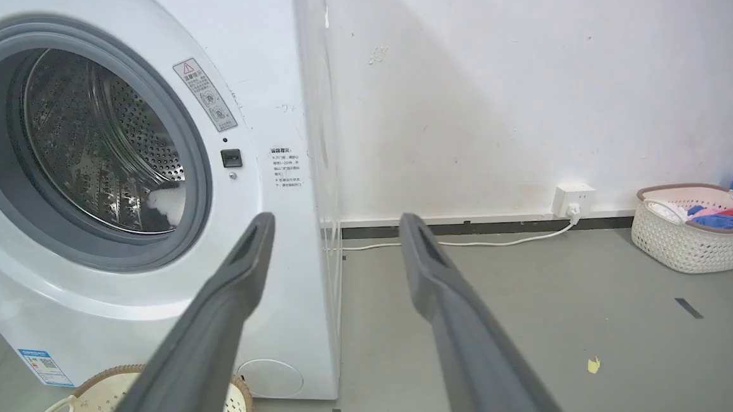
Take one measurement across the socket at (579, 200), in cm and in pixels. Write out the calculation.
Physical size ≈ 10.9 cm
Edges: (554, 200), (594, 200)
Apparent size = 594 - 554 = 40 px
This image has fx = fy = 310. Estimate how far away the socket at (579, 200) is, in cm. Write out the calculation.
Distance from the camera = focal length * physical size / apparent size = 310 * 10.9 / 40 = 84.5 cm
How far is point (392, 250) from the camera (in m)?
0.956
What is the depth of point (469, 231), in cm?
96.5
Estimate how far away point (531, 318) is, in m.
0.692
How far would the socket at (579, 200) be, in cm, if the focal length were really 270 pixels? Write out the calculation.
Distance from the camera = focal length * physical size / apparent size = 270 * 10.9 / 40 = 73.6 cm
